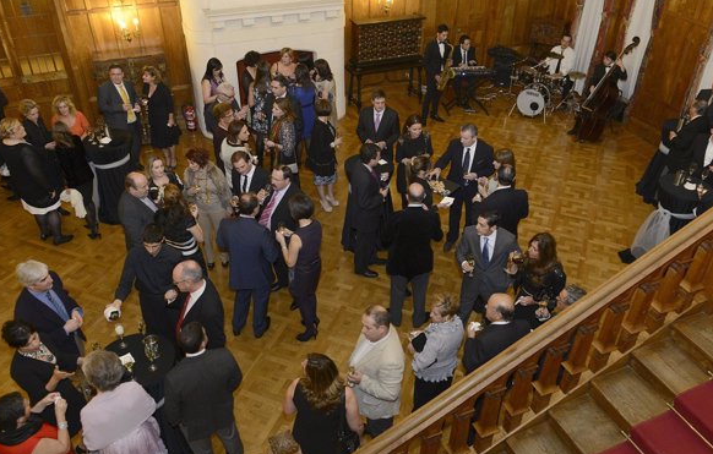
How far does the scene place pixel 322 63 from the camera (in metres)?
7.90

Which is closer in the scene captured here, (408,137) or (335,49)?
(408,137)

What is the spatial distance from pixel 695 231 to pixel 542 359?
3.97 feet

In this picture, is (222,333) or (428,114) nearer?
(222,333)

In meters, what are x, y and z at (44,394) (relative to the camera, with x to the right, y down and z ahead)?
(-2.17, 1.17, 4.02)

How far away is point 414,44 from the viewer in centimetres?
1089

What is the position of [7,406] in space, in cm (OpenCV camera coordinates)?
(-199, 103, 330)

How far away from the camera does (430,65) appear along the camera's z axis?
9.72 metres

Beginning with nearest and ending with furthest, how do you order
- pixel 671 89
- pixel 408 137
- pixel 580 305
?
pixel 580 305
pixel 408 137
pixel 671 89

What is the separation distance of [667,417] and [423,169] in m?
3.17

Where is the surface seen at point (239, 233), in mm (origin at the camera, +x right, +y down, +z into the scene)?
(-1008, 54, 5011)

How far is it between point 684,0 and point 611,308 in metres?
7.48

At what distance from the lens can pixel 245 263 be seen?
5.16 metres

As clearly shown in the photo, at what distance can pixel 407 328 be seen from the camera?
5.79 m

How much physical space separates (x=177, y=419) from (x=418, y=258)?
245cm

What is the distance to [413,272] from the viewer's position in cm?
531

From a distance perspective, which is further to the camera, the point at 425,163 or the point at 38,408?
the point at 425,163

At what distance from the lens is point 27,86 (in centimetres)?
907

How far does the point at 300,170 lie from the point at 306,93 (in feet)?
5.06

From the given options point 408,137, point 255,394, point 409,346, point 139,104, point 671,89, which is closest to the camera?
point 409,346

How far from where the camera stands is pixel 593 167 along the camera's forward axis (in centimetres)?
887

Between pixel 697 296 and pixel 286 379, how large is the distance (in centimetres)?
332

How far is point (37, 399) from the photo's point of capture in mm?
4051
